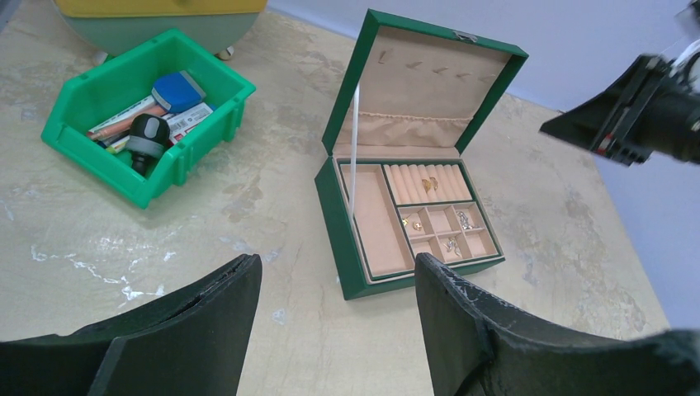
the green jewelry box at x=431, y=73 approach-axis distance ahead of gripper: 32.2 cm.
